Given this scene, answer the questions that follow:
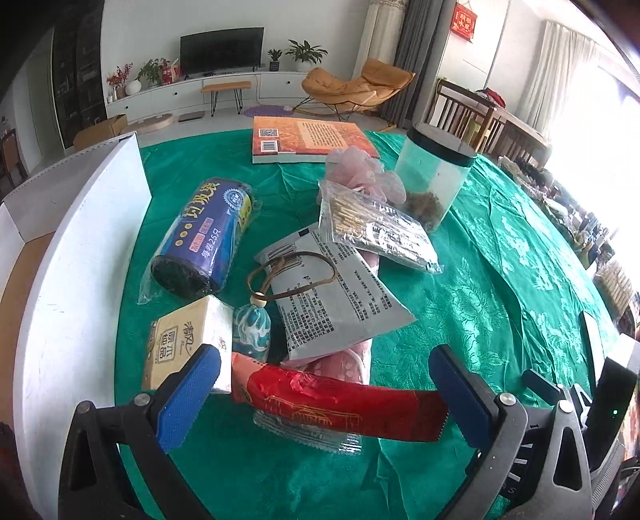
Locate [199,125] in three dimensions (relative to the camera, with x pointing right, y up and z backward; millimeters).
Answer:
(-1094, 1302, -1671)

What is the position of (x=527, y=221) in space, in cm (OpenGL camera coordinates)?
(44.4, 11.5, -39.1)

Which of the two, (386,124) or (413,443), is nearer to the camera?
(413,443)

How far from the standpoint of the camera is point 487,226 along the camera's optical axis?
1.101 feet

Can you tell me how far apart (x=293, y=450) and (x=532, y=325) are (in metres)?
0.303

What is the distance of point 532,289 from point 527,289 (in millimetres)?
14

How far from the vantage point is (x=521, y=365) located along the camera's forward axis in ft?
0.623

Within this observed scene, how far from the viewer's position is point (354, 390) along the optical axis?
11.3 centimetres

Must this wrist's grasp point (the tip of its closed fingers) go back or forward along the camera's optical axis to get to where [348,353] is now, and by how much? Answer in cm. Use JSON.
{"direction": "forward", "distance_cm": 2.1}

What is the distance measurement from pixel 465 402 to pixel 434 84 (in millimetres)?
2641

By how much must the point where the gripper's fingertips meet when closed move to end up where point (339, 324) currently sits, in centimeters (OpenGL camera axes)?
(1.0, 0.4, -2.1)

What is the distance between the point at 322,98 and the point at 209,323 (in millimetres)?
1943

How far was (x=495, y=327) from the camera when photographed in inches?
8.53

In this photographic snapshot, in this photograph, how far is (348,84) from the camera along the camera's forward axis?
1503mm

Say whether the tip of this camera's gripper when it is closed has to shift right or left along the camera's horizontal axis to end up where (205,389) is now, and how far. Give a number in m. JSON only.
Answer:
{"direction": "left", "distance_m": 0.051}

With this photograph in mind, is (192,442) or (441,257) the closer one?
(192,442)

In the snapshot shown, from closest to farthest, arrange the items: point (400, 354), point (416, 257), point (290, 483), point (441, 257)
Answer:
point (290, 483) < point (400, 354) < point (416, 257) < point (441, 257)

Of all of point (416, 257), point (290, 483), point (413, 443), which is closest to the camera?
point (290, 483)

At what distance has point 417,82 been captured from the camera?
1.752 metres

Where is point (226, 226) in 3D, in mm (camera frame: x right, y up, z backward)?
(-79, 38, -186)

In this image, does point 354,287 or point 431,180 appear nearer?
point 354,287

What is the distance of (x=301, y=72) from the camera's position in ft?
6.354

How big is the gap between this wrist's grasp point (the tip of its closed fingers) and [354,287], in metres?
0.046

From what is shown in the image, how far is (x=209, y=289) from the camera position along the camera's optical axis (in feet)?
0.531

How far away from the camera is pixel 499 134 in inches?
84.45

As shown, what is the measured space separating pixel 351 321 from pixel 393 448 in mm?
102
